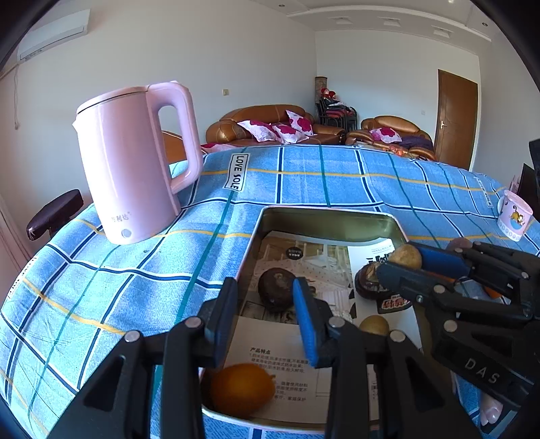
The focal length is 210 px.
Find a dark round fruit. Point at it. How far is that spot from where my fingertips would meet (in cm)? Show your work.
Where the fingertips would meet: pixel (263, 284), depth: about 13.1 cm
Dark round fruit: pixel (276, 281), depth: about 16.2 cm
Ahead = object depth - fingertip depth = 16.2 - 13.1 = 3.1 cm
Right of the fingertips: about 1.0 cm
Down from the fingertips: about 0.5 cm
Straight-line distance = sqrt(ahead^2 + right^2 + down^2) = sqrt(3.1^2 + 1.0^2 + 0.5^2) = 3.3 cm
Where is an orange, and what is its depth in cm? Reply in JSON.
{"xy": [240, 389], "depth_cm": 8.9}
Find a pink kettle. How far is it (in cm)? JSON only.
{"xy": [132, 186], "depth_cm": 23.1}
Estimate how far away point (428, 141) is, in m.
2.354
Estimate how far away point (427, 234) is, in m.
0.230
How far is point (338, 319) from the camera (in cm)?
7.8
